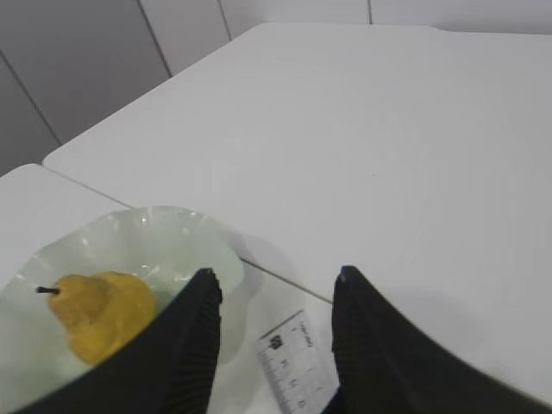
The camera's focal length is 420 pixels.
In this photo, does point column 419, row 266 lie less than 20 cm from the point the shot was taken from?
no
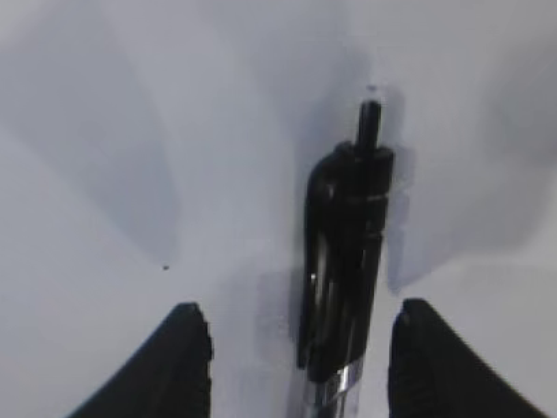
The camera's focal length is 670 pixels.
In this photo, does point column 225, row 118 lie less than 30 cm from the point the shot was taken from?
yes
